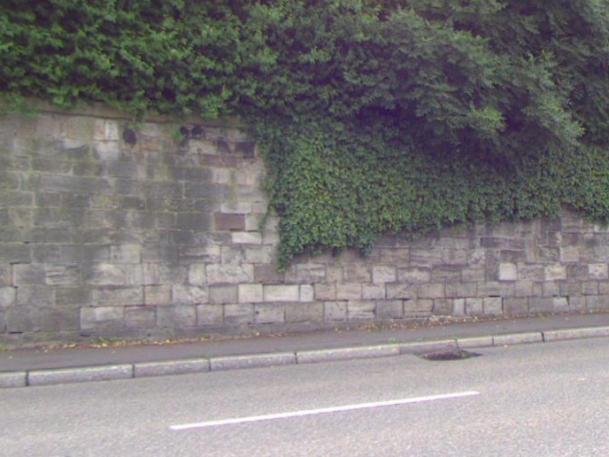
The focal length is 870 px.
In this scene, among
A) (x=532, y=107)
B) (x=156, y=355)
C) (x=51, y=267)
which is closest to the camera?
(x=156, y=355)

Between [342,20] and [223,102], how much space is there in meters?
1.96

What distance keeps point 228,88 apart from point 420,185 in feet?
10.8

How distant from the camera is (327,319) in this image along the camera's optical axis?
12637 mm

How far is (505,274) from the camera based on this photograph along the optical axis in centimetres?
1428

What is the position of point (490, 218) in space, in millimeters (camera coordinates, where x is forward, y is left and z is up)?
(14157, -3086, 166)

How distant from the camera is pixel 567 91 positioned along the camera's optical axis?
567 inches

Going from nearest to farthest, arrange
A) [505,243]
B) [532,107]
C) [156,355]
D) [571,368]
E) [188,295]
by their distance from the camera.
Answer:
1. [571,368]
2. [156,355]
3. [188,295]
4. [532,107]
5. [505,243]

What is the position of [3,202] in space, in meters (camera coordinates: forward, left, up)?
(10.86, 3.63, 0.31)

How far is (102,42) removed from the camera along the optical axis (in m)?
11.1

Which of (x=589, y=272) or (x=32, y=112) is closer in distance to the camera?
(x=32, y=112)

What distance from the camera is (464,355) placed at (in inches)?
409

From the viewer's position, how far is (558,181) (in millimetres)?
14792

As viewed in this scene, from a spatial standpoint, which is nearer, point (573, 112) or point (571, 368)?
point (571, 368)

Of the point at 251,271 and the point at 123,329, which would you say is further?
the point at 251,271

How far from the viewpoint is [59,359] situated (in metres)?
9.67

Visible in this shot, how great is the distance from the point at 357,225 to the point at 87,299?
4.00 metres

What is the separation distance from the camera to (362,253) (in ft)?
42.8

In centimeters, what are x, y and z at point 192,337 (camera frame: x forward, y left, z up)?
(1124, 140, -133)

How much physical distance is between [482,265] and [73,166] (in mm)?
6604

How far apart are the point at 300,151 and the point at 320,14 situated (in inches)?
74.3

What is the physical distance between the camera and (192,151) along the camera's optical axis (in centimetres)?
1195

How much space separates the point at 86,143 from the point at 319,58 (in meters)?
3.36
